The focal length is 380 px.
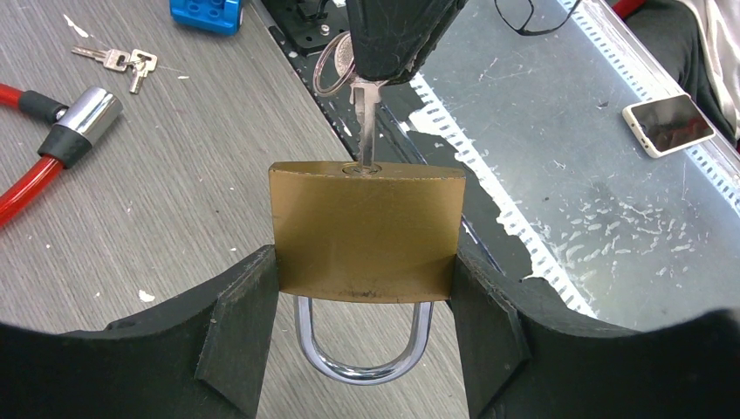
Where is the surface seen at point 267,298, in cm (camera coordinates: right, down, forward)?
(-3.5, 3.0, 12.9)

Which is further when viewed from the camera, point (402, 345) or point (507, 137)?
point (507, 137)

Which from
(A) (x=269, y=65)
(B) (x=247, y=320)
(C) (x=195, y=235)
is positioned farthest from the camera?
(A) (x=269, y=65)

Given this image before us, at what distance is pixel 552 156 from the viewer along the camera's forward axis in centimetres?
43.1

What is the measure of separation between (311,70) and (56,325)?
28.4 centimetres

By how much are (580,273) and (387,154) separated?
228mm

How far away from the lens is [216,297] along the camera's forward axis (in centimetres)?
9.3

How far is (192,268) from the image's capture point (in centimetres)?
26.3

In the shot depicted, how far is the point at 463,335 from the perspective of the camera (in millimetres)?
123

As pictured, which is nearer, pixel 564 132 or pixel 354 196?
pixel 354 196

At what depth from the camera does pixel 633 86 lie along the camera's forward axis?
0.553m

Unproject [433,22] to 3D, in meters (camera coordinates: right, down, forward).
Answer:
(0.017, -0.050, 0.099)

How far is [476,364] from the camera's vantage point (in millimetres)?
108

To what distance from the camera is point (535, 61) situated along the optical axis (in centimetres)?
49.4

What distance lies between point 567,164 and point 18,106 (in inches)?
19.80

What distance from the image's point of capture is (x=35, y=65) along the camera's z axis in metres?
0.282

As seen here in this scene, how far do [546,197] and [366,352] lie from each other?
0.840ft

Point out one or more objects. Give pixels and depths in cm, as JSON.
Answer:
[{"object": "bench", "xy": [174, 183], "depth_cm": 28.2}, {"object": "key", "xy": [366, 122], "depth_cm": 12.3}]
